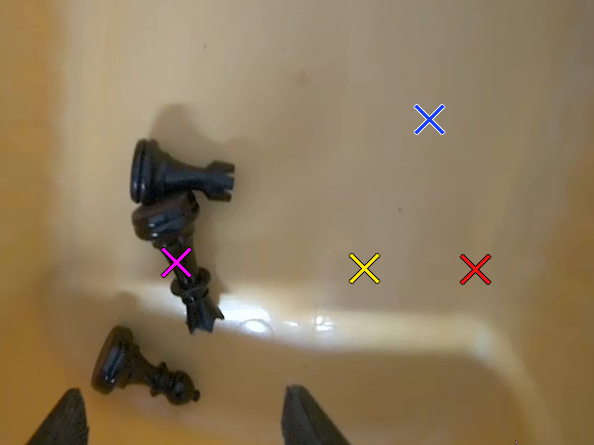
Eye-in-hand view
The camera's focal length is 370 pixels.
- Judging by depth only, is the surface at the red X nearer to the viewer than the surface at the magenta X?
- Nope
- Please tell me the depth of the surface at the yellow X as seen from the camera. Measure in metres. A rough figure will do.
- Around 0.12 meters.
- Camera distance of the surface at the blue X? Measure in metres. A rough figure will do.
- The surface at the blue X sits about 0.11 meters away.
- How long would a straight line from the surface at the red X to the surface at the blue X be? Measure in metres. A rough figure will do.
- Approximately 0.04 meters.
